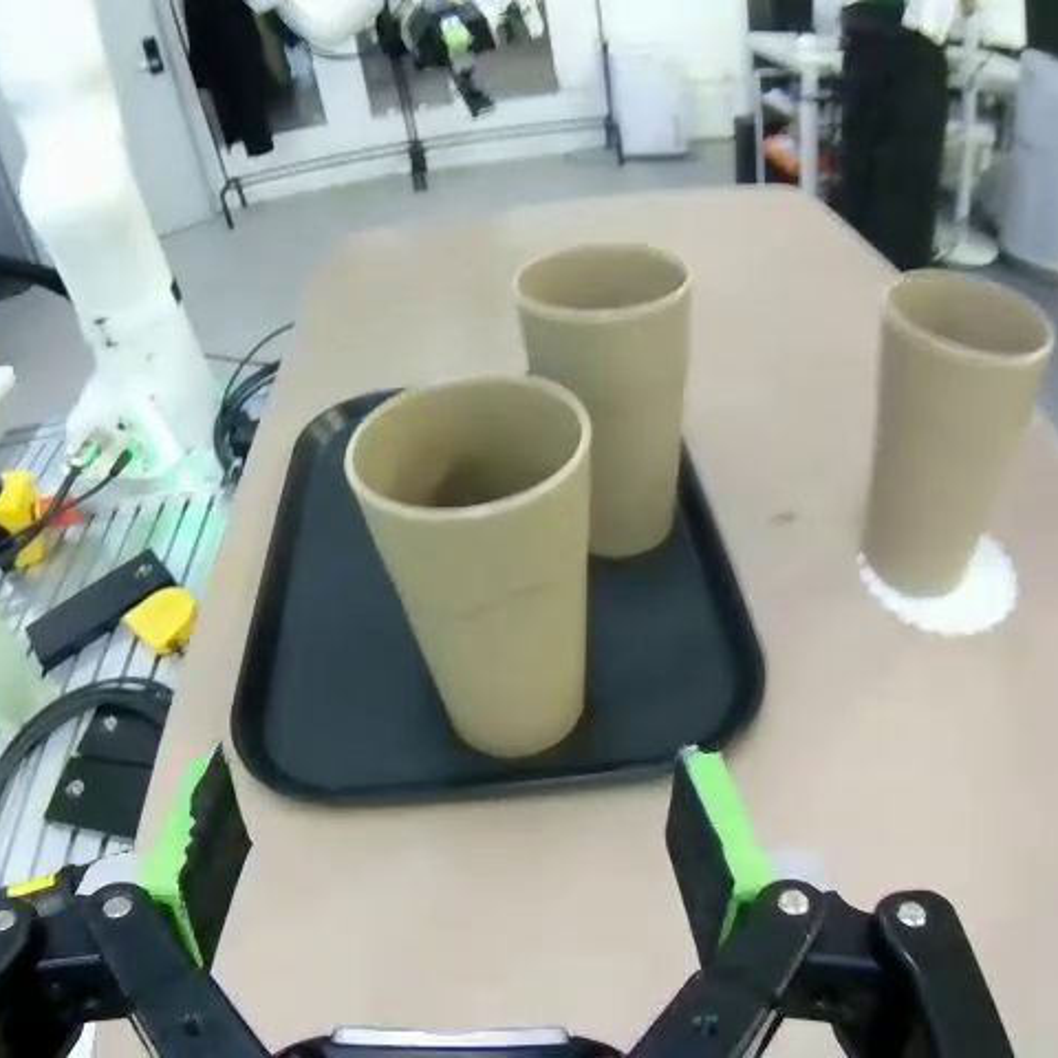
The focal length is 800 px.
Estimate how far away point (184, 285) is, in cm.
331.2
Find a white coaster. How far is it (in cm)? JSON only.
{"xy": [988, 596], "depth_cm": 36.7}
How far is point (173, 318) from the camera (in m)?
0.768
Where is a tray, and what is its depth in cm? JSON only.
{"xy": [336, 715], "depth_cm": 38.9}
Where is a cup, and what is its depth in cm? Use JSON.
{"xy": [468, 472], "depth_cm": 33.0}
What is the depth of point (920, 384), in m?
0.301
